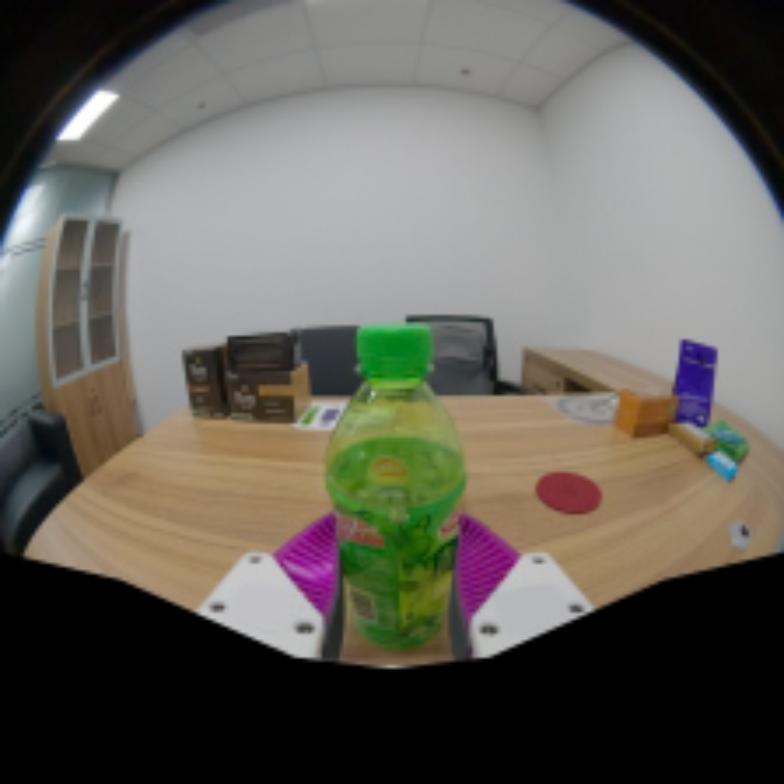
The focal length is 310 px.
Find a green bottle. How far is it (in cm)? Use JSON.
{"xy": [397, 467], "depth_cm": 9.3}
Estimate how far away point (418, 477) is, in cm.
9.4
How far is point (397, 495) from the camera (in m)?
0.09
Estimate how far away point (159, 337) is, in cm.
167.7
